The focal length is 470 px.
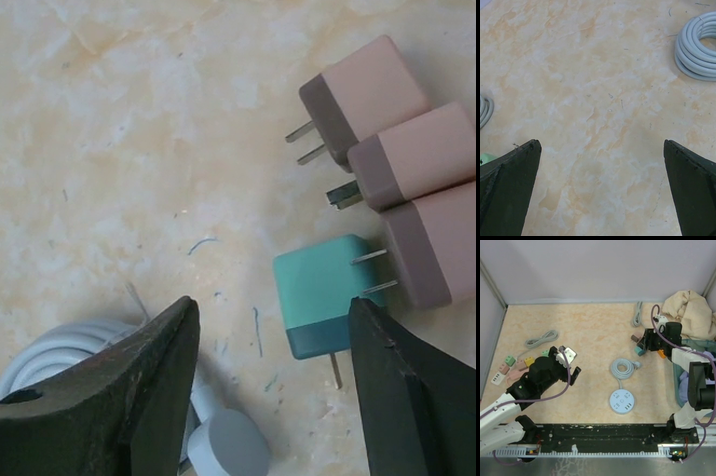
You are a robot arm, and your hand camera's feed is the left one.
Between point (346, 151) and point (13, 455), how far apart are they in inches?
6.49

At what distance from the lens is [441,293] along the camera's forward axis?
160 millimetres

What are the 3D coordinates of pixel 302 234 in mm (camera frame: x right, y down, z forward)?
(32, -2, 224)

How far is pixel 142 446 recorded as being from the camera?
89mm

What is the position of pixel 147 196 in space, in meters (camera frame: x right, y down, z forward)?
(-0.050, -0.023, 0.270)

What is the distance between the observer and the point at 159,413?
3.96 inches

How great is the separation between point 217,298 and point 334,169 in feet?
0.288

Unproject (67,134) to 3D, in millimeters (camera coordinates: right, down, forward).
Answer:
(-105, -64, 303)

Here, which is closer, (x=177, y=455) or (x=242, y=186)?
(x=177, y=455)

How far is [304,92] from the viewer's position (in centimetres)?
20.1

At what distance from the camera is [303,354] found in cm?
19.2

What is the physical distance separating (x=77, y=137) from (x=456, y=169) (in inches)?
8.95

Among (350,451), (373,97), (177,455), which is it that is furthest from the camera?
(350,451)

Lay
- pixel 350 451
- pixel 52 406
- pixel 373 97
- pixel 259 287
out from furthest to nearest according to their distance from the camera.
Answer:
1. pixel 259 287
2. pixel 350 451
3. pixel 373 97
4. pixel 52 406

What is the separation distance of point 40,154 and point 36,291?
0.087m

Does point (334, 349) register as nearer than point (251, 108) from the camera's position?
Yes

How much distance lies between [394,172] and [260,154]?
0.088 meters

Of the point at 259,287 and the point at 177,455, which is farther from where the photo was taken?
the point at 259,287

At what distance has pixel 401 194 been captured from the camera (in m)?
0.165

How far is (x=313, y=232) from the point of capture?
0.221 m

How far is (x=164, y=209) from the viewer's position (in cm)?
26.3

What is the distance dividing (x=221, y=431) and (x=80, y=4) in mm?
270

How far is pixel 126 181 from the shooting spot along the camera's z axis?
0.277 m
